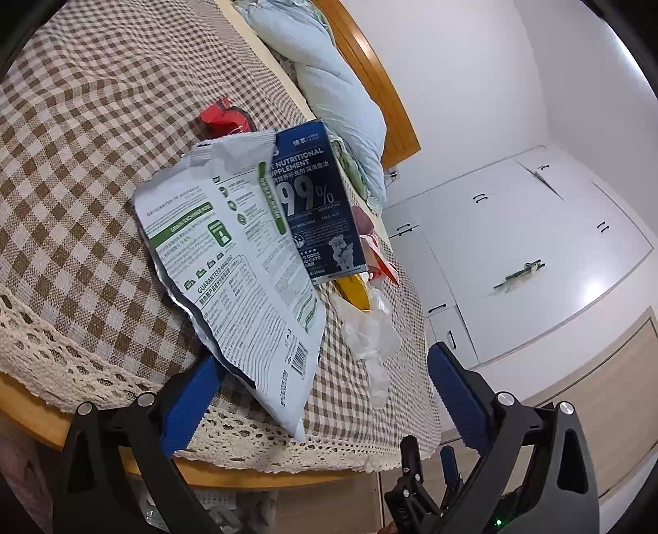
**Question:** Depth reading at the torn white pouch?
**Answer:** It's about 142 millimeters away.

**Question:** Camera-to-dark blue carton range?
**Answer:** 190 millimeters or so.

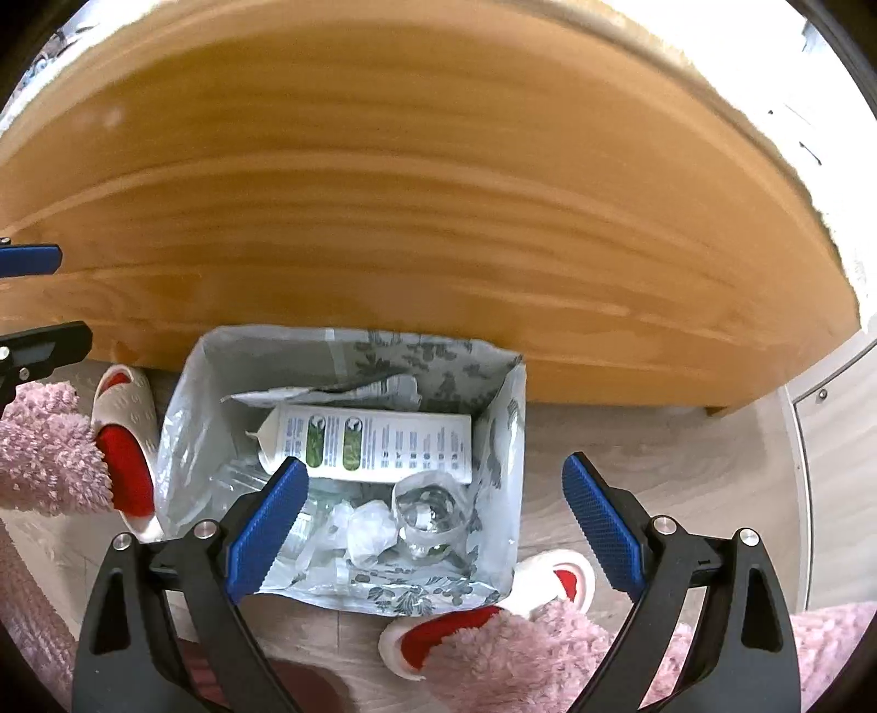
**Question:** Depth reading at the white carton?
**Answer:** It's about 299 millimeters away.

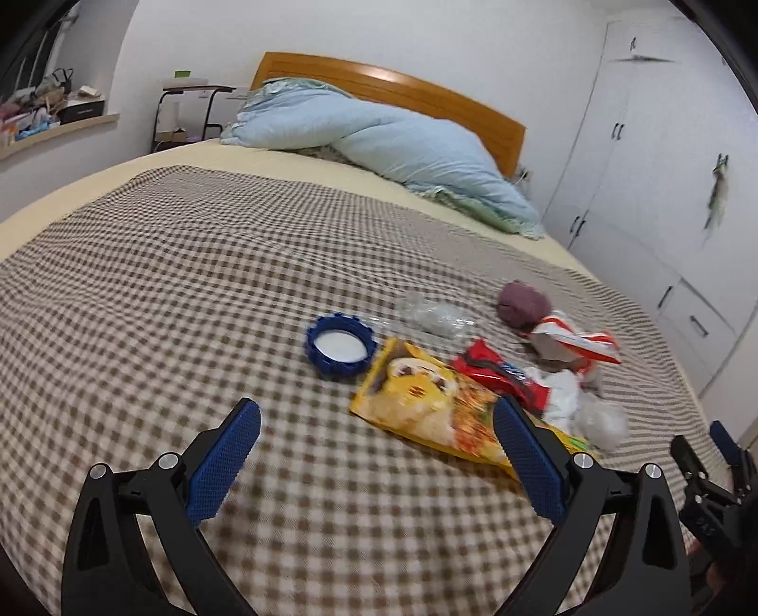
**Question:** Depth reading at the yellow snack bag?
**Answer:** It's about 184 millimeters away.

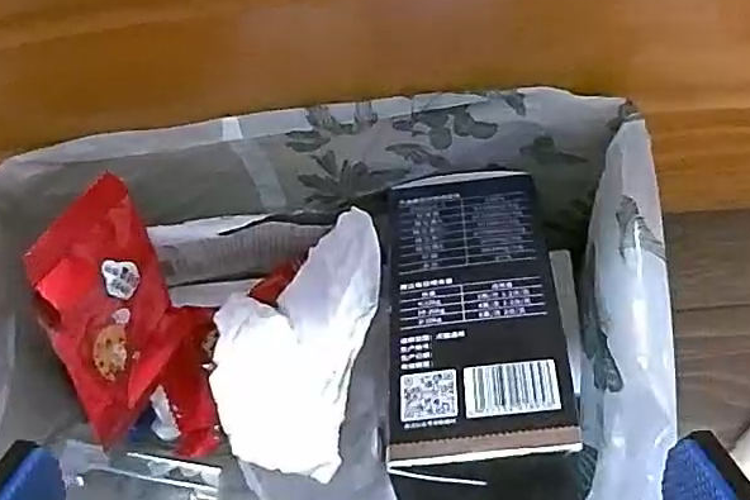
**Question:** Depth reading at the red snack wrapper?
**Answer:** It's about 266 millimeters away.

